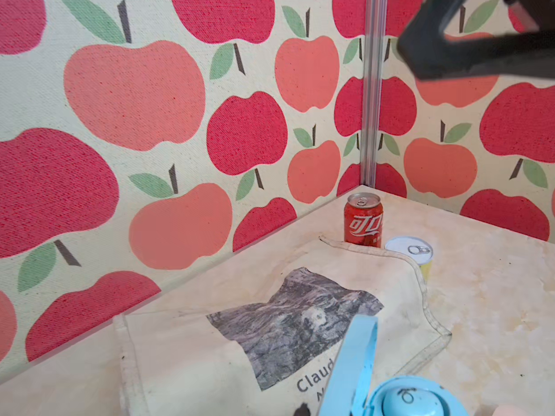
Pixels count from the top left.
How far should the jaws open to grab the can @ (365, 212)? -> approximately 61mm
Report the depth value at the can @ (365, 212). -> approximately 475mm
